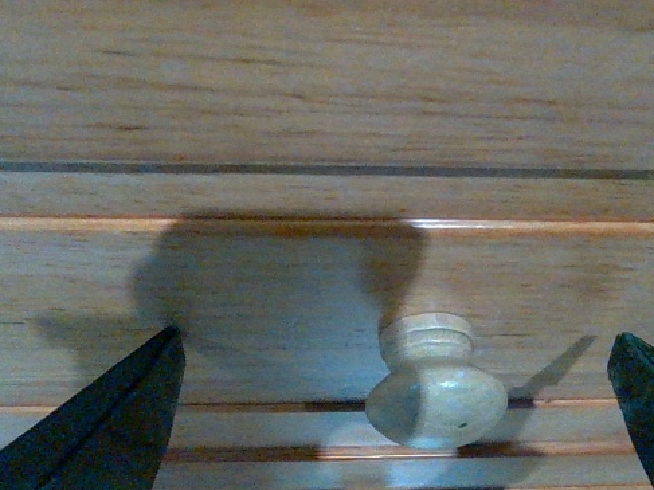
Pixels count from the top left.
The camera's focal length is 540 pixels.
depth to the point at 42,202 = 0.075 m.
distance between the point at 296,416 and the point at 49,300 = 0.069 m.
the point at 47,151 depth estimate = 0.068 m.
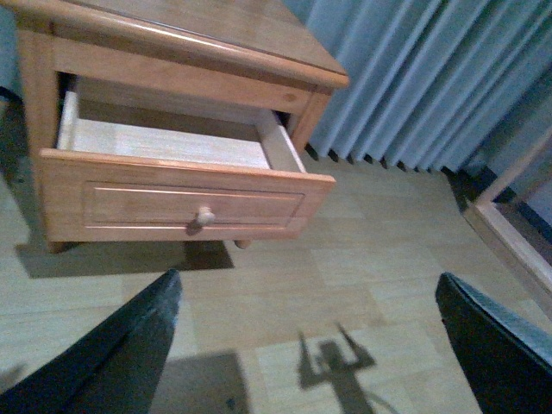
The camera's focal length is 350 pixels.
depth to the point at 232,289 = 0.776 m.
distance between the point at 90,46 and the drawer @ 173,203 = 0.222 m.
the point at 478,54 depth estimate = 1.206 m.
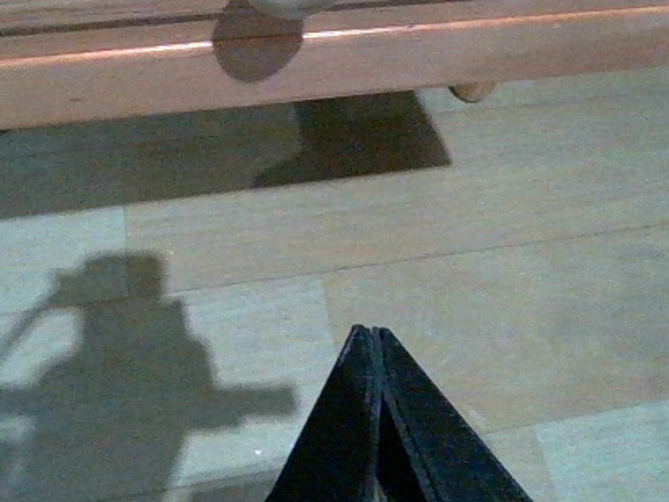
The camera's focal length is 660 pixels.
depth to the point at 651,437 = 0.476 m.
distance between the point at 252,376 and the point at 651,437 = 0.286 m.
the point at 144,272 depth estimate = 0.482 m.
